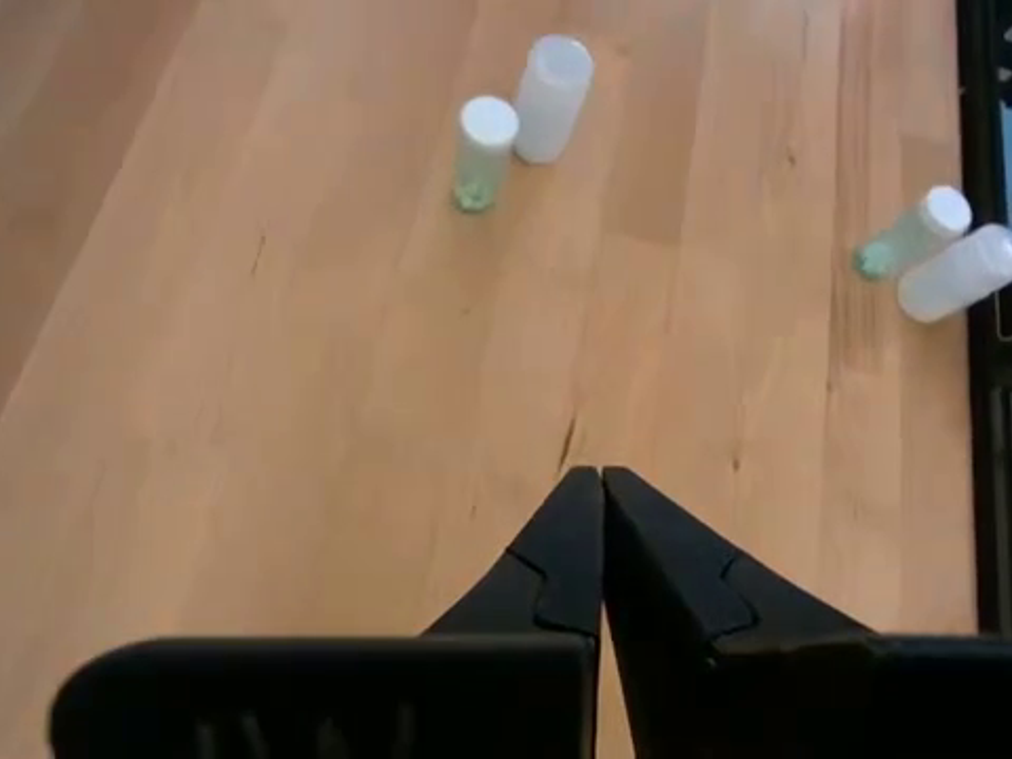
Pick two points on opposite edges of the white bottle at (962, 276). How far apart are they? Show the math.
Physical size ~ 3.2 cm
Endpoints: (947, 249), (976, 301)
Apparent size = sqrt((976 - 947)**2 + (301 - 249)**2) = 60 px
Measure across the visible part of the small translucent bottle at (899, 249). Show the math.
Physical size ~ 6.5 cm
Endpoints: (865, 277), (963, 198)
Apparent size = sqrt((963 - 865)**2 + (277 - 198)**2) = 126 px
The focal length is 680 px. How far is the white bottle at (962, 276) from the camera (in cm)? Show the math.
Depth = focal length * physical size / apparent size = 680 * 3.2 / 60 = 36.3 cm
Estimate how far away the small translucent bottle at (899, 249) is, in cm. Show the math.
Depth = focal length * physical size / apparent size = 680 * 6.5 / 126 = 35.1 cm
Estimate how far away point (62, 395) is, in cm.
29.1
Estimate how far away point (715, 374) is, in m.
0.36
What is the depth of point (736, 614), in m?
0.06
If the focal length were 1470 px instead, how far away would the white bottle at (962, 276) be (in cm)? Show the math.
Depth = focal length * physical size / apparent size = 1470 * 3.2 / 60 = 78.4 cm
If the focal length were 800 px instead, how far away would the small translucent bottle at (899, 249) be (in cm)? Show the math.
Depth = focal length * physical size / apparent size = 800 * 6.5 / 126 = 41.3 cm
